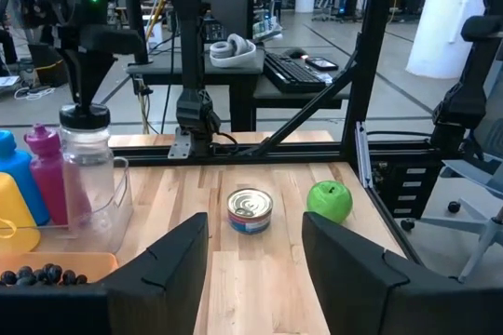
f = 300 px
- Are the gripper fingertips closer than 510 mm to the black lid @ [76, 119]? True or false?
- true
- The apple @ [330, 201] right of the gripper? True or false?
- true
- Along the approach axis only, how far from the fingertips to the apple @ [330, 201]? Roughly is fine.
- 38 cm
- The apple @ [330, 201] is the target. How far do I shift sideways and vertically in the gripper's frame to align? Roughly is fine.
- right 16 cm, then down 17 cm
